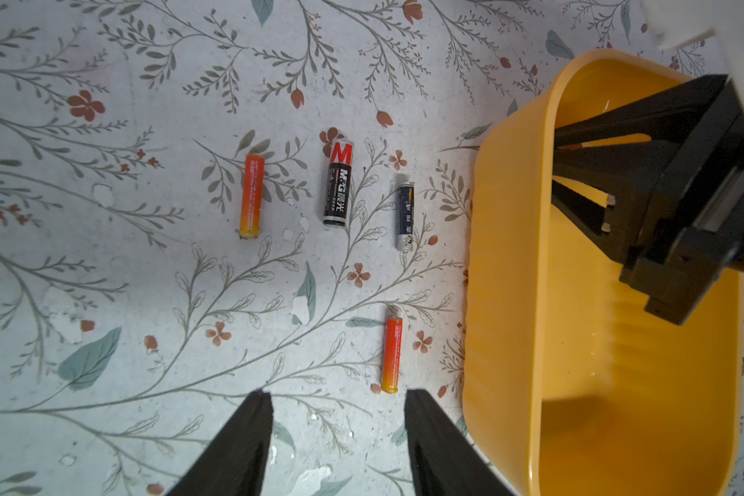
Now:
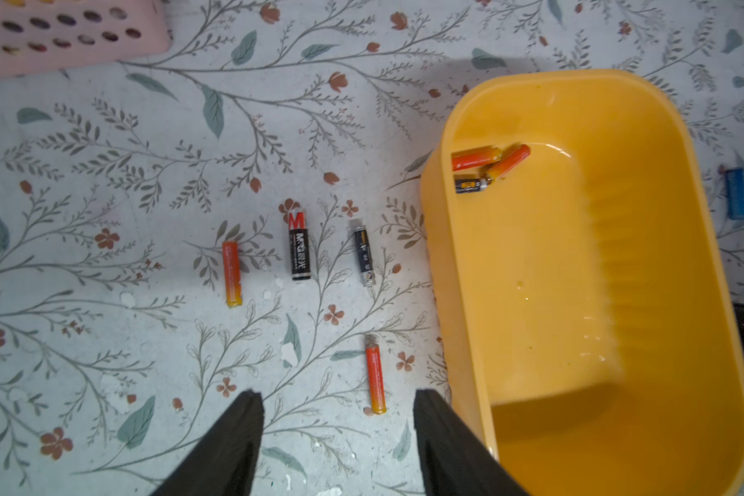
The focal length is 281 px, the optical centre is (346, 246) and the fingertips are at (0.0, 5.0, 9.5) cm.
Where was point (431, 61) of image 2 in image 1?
[509, 26]
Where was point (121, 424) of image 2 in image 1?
[66, 356]
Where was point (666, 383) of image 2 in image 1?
[652, 405]
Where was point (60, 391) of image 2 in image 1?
out of view
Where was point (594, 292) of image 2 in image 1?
[602, 308]
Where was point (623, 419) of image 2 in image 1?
[605, 432]
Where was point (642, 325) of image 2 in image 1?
[642, 347]
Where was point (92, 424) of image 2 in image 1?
[23, 349]
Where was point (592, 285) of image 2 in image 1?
[603, 300]
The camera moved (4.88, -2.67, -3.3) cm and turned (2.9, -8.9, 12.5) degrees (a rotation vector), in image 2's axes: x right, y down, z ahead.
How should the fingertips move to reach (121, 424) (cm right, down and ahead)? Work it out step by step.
Match in image 1: (66, 356)
Lens distortion: small
Without the rotation = (66, 356) rotated by (-2.9, 8.9, -12.5) degrees = (164, 407)
Shift in x = 164 − 121 = 43 px
Pixels from centre = 164 − 346 = -182 px
Depth = (focal length × move right − pixels from centre × move ahead) / shift = (281 × 4.88 − (-182) × (-3.3)) / 43 = (1371.28 − 600.6) / 43 = 770.68 / 43 = 17.9 cm
Right of the camera ≈ -14.4 cm
Down from the camera ≈ 10.7 cm
From the fingertips = (right, down, depth) − fingertips = (-14.4, 10.7, 17.9) − (0.0, 5.0, 9.5) = (-14.4, 5.7, 8.4) cm
Would closing now pinch that exact spot? no
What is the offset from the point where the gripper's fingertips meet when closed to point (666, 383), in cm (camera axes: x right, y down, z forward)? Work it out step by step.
Match in image 1: (652, 405)
Lens distortion: small
Without the rotation = (652, 405) rotated by (-2.9, 8.9, -12.5) degrees = (820, 369)
Shift in x = 820 − 666 = 154 px
Pixels from centre = 820 − 346 = 474 px
Depth = (focal length × move right − pixels from centre × move ahead) / shift = (281 × 4.88 − 474 × (-3.3)) / 154 = (1371.28 − (-1564.2)) / 154 = 2935.48 / 154 = 19.1 cm
Right of the camera ≈ 21.8 cm
Down from the camera ≈ 8.7 cm
From the fingertips = (right, down, depth) − fingertips = (21.8, 8.7, 19.1) − (0.0, 5.0, 9.5) = (21.8, 3.7, 9.6) cm
Would closing now pinch that exact spot? no
